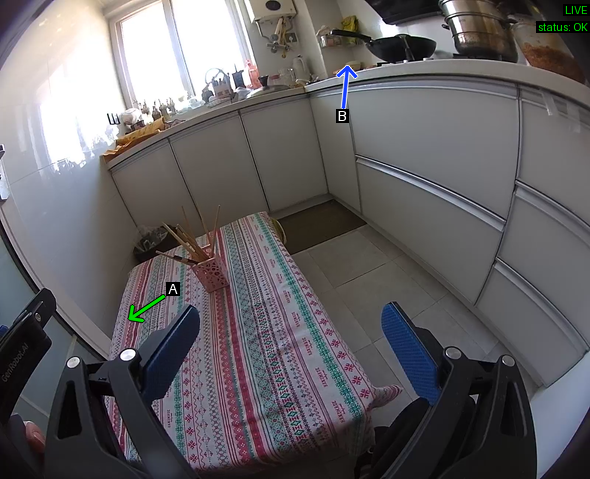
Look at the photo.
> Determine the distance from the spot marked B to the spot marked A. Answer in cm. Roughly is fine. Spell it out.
one hundred eighty-three centimetres
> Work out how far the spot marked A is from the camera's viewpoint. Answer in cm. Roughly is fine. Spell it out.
fifty-five centimetres
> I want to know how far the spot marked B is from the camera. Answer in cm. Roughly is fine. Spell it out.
one hundred nineteen centimetres
